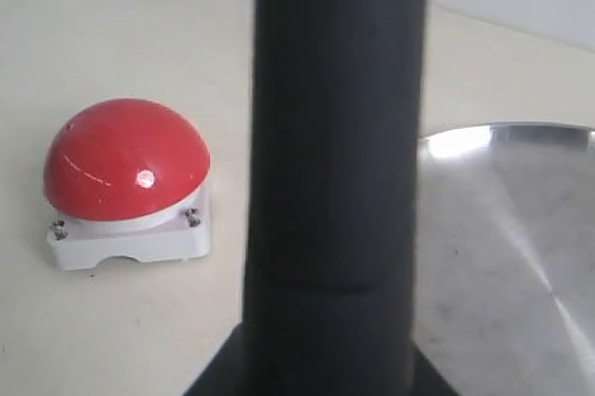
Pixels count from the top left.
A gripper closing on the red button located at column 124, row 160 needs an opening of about eight centimetres.
